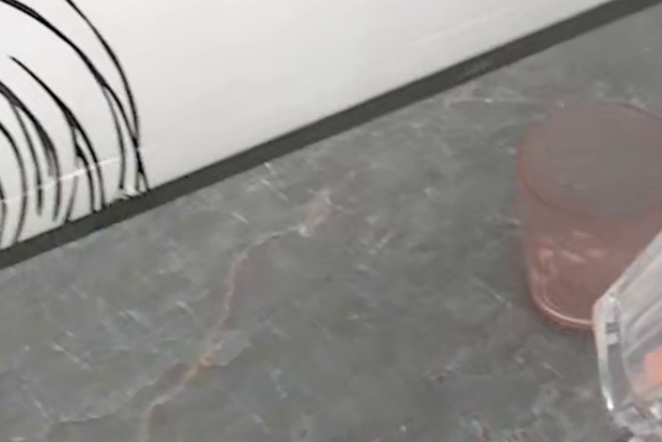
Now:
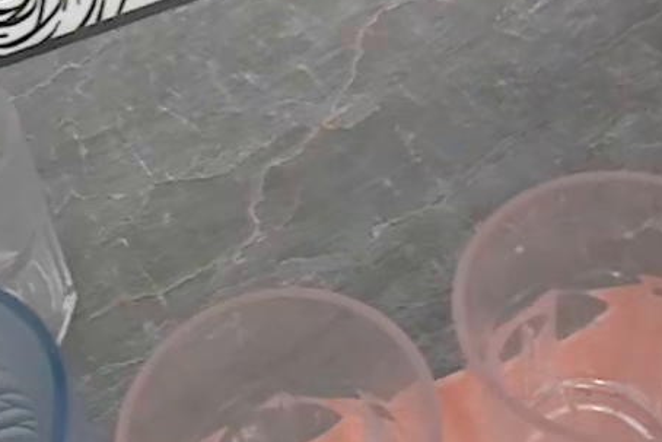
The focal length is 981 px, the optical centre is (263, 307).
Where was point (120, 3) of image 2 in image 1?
[16, 233]
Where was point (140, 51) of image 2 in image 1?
[36, 289]
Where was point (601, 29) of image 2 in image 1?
[439, 263]
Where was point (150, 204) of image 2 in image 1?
out of view
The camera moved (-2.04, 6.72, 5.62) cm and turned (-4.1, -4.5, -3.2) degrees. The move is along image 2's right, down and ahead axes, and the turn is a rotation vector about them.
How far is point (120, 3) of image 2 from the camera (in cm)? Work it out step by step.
Same point in image 1: (16, 233)
Lens distortion: small, but non-square pixels can throw off triangulation
Estimated depth ≈ 55.8 cm
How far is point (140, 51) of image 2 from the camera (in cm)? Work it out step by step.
Same point in image 1: (36, 289)
Lens distortion: small, but non-square pixels can throw off triangulation
Estimated depth ≈ 50.1 cm
